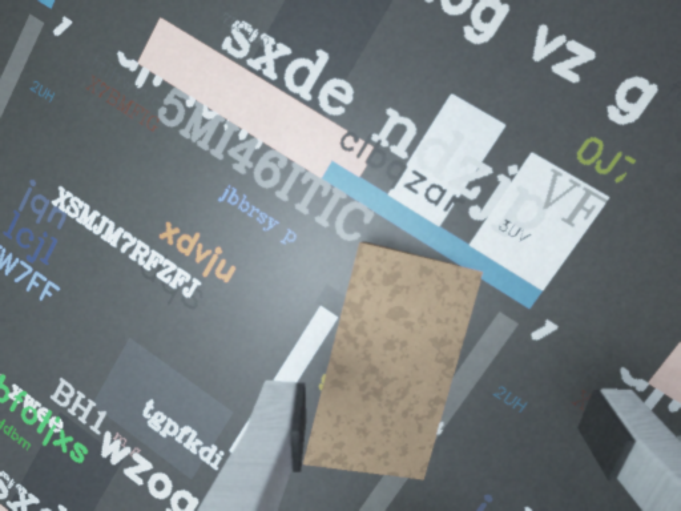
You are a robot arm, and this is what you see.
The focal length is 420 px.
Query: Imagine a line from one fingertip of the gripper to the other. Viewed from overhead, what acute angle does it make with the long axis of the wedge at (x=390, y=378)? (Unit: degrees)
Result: 77
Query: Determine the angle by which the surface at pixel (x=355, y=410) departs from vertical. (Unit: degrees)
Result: 70
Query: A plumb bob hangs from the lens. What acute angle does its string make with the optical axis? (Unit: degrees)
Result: 10
